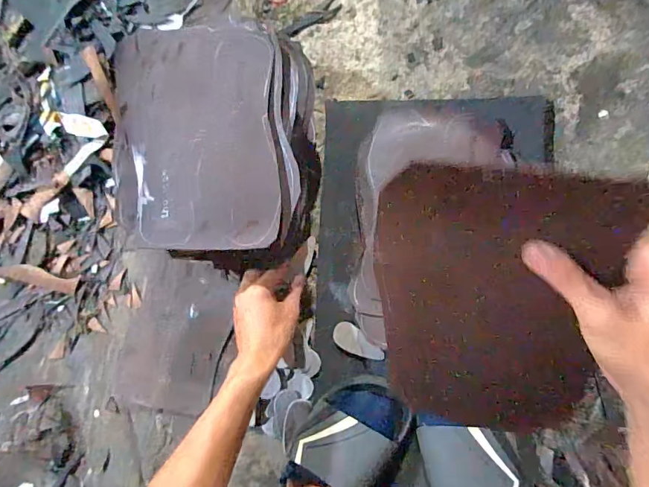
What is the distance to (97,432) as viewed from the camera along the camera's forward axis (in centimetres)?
62.4

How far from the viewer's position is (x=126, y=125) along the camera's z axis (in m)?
0.504

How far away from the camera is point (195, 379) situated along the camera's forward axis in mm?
578

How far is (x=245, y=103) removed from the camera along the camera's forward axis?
1.599ft

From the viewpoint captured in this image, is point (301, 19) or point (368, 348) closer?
point (368, 348)

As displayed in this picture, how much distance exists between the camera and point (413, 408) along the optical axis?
51.0cm

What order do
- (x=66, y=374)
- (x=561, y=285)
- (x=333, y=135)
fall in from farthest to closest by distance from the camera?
1. (x=66, y=374)
2. (x=333, y=135)
3. (x=561, y=285)

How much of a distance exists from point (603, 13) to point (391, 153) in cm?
34.2

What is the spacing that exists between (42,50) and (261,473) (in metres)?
0.754

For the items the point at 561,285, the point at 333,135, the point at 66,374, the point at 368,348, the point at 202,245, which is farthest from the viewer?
the point at 66,374

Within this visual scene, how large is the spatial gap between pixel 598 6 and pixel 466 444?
1.967 ft

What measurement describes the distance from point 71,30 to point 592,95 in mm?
792

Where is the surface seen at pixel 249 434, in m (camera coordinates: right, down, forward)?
(-0.102, 0.260, 0.563)

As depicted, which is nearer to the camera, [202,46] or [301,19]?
[202,46]

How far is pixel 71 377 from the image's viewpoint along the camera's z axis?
66.0 cm

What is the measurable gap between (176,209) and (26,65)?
0.466m

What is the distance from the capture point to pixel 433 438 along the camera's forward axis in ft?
1.633

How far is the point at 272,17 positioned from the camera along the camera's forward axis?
0.630 m

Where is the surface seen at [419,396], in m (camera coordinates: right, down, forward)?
(0.117, 0.189, 0.514)

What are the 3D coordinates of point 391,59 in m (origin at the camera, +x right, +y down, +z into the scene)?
(0.098, -0.270, 0.610)

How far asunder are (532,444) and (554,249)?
33.2cm

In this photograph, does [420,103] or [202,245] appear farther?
[420,103]

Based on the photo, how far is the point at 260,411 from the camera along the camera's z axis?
534mm
